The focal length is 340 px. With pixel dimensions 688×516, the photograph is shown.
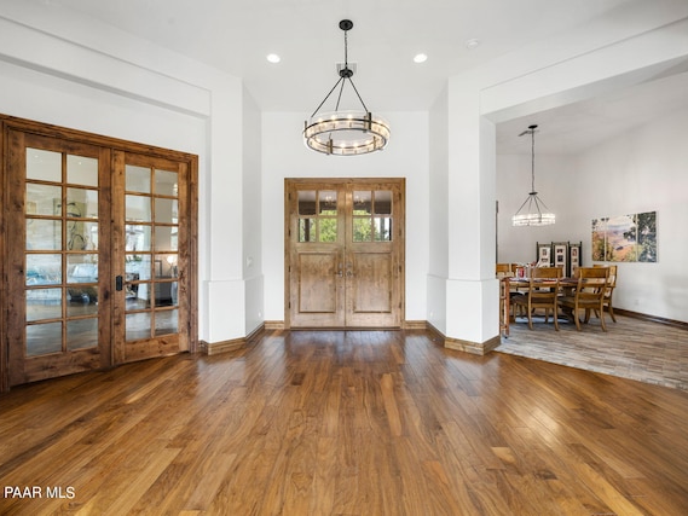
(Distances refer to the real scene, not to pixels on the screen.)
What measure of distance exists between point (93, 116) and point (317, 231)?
3.31 meters

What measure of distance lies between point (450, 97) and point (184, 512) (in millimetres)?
5165

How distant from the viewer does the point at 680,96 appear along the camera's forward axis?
5.46 metres

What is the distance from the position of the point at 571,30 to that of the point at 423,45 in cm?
153

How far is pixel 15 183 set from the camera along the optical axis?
333 cm

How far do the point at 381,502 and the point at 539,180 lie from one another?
28.7 ft

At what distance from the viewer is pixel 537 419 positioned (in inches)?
106

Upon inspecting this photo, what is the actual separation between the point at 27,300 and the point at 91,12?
296 cm

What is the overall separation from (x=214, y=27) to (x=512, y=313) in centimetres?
693

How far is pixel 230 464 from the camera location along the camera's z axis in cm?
209

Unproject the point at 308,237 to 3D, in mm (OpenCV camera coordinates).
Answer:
(-605, -352, 5895)

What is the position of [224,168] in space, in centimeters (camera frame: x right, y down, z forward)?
(-161, -120, 459)

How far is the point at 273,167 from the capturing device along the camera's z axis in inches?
230

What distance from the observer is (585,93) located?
3.82 meters

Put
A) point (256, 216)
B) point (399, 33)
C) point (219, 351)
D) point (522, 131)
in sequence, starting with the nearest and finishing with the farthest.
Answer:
point (399, 33) < point (219, 351) < point (256, 216) < point (522, 131)

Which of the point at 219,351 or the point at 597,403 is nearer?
the point at 597,403

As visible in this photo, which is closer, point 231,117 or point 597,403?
point 597,403

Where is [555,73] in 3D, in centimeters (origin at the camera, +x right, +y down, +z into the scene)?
(235, -205, 381)

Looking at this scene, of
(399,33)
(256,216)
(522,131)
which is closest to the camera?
(399,33)

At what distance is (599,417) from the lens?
274 cm

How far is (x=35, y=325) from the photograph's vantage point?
3461 millimetres

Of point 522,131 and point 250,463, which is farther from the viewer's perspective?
point 522,131

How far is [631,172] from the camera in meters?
6.99
